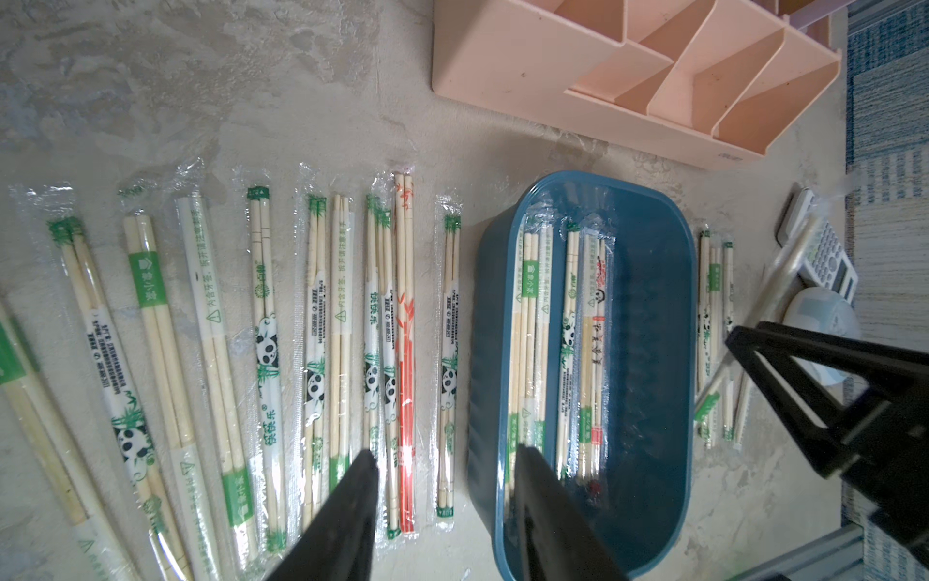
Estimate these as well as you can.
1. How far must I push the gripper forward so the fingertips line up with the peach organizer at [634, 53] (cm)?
19.9 cm
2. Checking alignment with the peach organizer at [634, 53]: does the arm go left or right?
right
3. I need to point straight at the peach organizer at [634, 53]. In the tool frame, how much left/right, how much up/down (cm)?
12.4 cm right, then 11.9 cm up
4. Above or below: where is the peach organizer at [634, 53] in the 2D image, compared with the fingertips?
above
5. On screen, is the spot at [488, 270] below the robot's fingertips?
no
